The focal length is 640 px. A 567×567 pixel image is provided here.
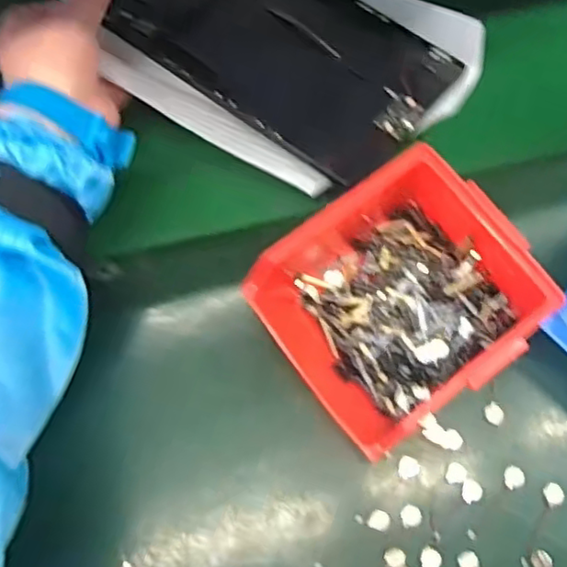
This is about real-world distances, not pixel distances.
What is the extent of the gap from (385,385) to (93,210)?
0.191m

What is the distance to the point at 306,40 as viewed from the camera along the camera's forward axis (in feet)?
1.465

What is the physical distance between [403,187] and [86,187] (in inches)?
7.30

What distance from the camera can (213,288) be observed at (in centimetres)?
41.6

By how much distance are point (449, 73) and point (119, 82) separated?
0.739 ft

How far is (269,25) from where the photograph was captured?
1.473 ft

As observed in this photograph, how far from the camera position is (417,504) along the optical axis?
0.358 m

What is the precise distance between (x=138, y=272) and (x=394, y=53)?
0.234m

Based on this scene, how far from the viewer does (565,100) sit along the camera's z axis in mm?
469

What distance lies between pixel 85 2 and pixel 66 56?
0.050 metres

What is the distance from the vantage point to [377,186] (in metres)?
0.356

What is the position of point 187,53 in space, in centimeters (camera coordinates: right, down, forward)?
(-5.9, -15.2, 42.7)

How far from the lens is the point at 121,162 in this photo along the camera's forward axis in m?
0.382

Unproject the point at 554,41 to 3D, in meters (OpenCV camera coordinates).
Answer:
(0.214, -0.191, 0.469)

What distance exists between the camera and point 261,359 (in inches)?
16.05

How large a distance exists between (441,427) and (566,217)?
160mm

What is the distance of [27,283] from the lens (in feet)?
1.087

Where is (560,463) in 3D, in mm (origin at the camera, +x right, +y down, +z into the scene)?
(162, 104, 355)
